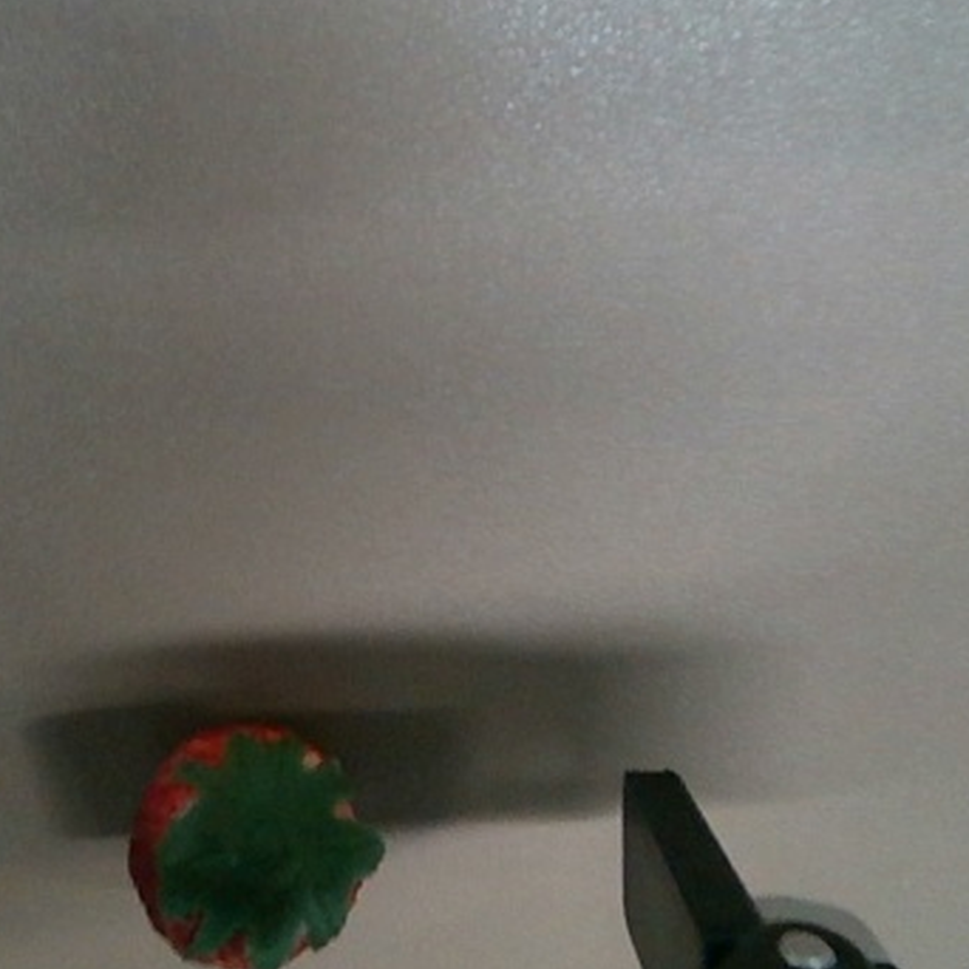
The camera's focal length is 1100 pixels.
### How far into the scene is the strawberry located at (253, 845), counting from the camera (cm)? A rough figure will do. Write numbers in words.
Fourteen centimetres

